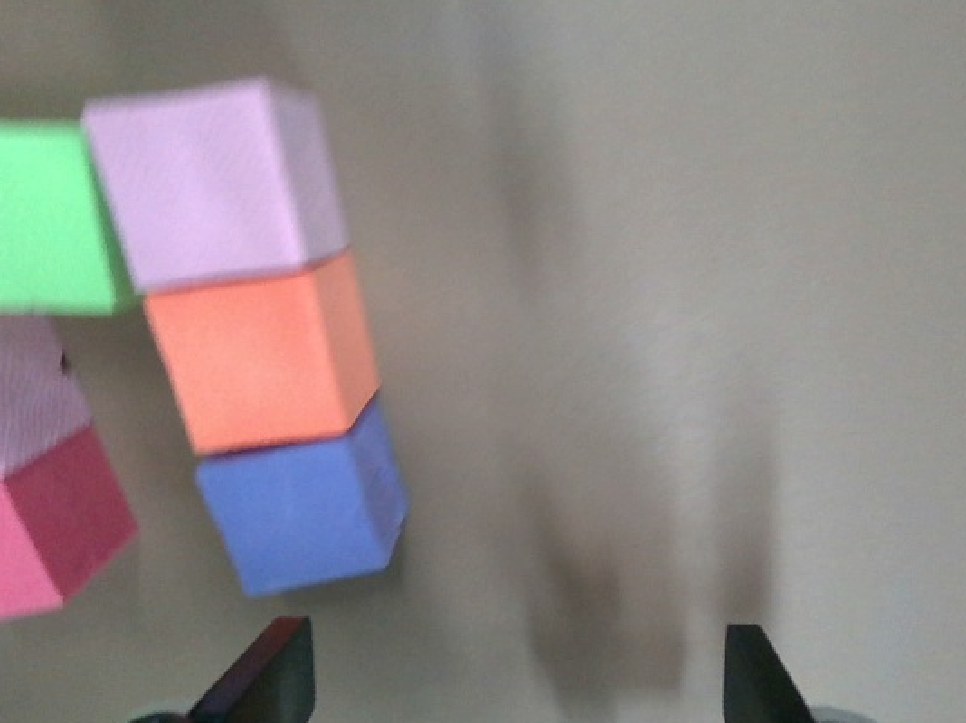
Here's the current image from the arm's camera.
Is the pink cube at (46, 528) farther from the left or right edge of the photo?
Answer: right
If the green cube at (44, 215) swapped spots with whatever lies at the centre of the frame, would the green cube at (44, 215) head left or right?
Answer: right
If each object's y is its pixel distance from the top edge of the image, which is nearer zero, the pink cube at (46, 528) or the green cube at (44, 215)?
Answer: the green cube
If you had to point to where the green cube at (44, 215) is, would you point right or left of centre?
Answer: left
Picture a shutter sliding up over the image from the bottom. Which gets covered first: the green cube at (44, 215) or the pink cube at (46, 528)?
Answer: the pink cube
